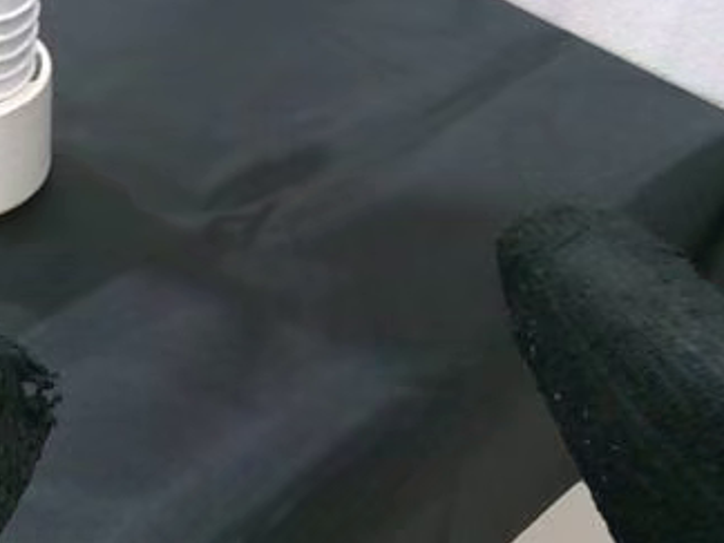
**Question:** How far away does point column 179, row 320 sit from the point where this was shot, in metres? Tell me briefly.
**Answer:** 0.234 metres from the camera.

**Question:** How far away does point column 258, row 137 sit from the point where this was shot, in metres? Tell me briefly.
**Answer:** 0.304 metres from the camera.

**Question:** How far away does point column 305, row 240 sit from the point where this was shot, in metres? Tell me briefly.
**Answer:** 0.272 metres from the camera.

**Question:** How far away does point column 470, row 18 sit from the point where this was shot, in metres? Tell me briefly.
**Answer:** 0.374 metres from the camera.

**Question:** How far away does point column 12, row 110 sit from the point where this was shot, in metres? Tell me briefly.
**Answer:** 0.228 metres from the camera.

